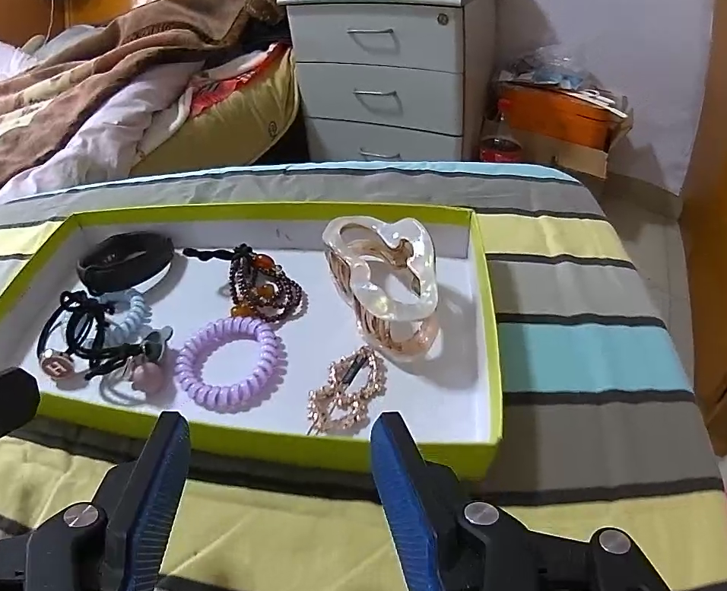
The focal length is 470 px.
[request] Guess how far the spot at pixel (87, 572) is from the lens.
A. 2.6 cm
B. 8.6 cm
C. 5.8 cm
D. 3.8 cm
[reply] C
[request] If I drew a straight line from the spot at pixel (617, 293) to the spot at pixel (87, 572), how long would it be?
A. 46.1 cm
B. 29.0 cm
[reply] B
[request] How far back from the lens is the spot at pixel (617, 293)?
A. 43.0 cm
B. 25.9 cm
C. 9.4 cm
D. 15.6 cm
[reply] B
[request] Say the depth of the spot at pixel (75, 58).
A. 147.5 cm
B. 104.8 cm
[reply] B
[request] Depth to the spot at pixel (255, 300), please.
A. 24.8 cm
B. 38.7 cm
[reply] A
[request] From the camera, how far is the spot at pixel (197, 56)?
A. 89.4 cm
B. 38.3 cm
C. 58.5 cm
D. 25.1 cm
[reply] A
